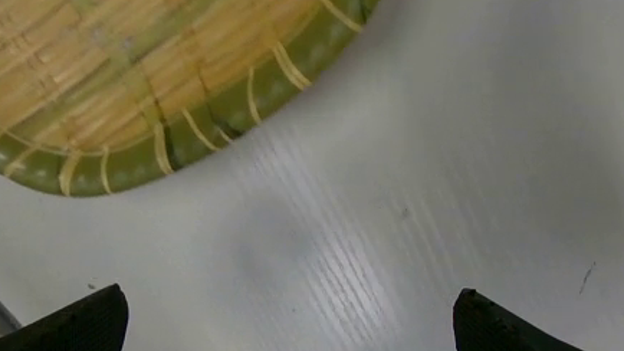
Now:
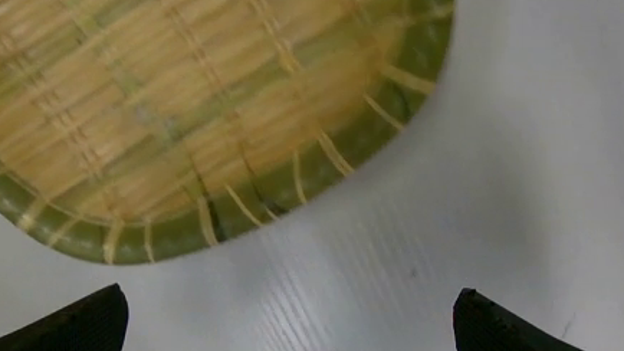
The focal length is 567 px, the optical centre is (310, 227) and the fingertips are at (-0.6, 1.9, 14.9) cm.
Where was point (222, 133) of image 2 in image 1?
[179, 52]
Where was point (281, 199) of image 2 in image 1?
[234, 120]
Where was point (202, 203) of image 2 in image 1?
[158, 129]
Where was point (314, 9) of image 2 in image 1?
out of view
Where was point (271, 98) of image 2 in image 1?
[226, 10]
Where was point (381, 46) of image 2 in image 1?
out of view
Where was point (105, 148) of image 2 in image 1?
[63, 75]
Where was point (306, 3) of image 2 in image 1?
out of view
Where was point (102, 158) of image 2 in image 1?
[60, 85]
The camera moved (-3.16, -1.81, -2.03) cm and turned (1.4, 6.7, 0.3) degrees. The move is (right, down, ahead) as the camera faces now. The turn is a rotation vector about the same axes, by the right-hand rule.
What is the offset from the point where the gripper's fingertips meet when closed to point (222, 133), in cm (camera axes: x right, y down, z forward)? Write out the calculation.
In image 1: (179, 52)
Lens distortion: small
Corrected for the turn = (179, 52) rotated by (-1.4, -6.7, -0.3) degrees = (107, 62)
Disparity in x = 107 - 222 = -115 px
Pixels from centre = 107 - 310 = -203 px
Depth = (focal length * move right - pixels from centre * move ahead) / disparity = (567 * (-3.16) - (-203) * (-2.03)) / (-115) = (-1791.72 - 412.09) / (-115) = -2203.81 / (-115) = 19.2 cm
Right of the camera = (x - centre x) * depth / focal length = (222 - 310) * 19.2 / 567 = -3.0 cm
Down from the camera = (y - centre y) * depth / focal length = (133 - 227) * 19.2 / 567 = -3.2 cm
From the fingertips = (right, down, depth) - fingertips = (-3.0, -3.2, 19.2) - (-0.6, 1.9, 14.9) = (-2.4, -5.1, 4.3) cm
Between the fingers? no
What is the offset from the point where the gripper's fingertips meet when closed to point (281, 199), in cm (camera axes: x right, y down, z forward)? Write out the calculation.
In image 1: (234, 120)
Lens distortion: small
Corrected for the turn = (234, 120) rotated by (-1.4, -6.7, -0.3) degrees = (165, 133)
Disparity in x = 165 - 281 = -116 px
Pixels from centre = 165 - 310 = -145 px
Depth = (focal length * move right - pixels from centre * move ahead) / disparity = (567 * (-3.16) - (-145) * (-2.03)) / (-116) = (-1791.72 - 294.35) / (-116) = -2086.07 / (-116) = 18.0 cm
Right of the camera = (x - centre x) * depth / focal length = (281 - 310) * 18.0 / 567 = -0.9 cm
Down from the camera = (y - centre y) * depth / focal length = (199 - 227) * 18.0 / 567 = -0.9 cm
From the fingertips = (right, down, depth) - fingertips = (-0.9, -0.9, 18.0) - (-0.6, 1.9, 14.9) = (-0.3, -2.8, 3.1) cm
Between the fingers? no
